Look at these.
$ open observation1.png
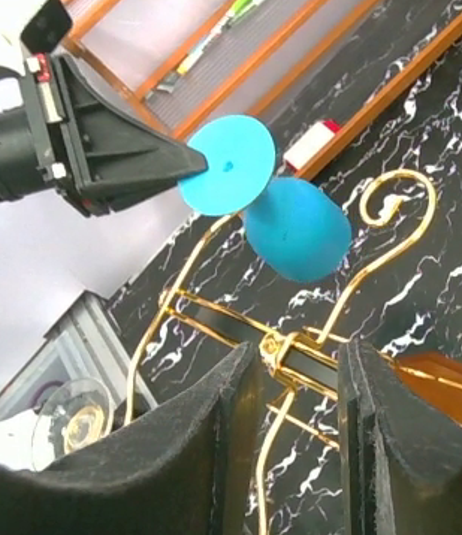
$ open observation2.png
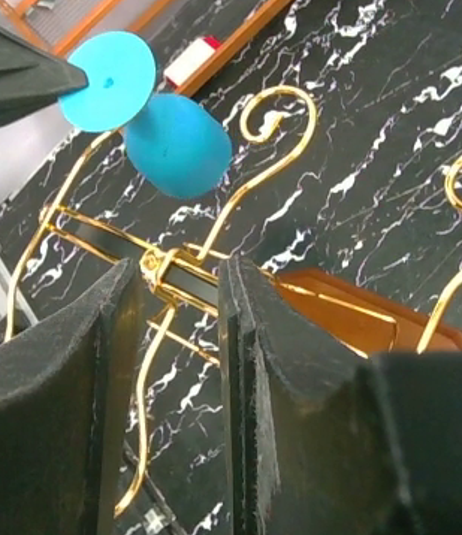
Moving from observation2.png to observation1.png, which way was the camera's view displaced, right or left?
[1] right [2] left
2
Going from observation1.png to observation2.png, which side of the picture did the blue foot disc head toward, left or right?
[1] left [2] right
1
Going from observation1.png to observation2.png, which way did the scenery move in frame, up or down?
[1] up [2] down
1
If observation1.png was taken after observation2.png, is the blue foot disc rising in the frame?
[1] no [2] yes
1
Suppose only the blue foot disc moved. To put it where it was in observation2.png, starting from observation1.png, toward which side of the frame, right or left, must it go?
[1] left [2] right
1
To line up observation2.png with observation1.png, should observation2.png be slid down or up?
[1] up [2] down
2
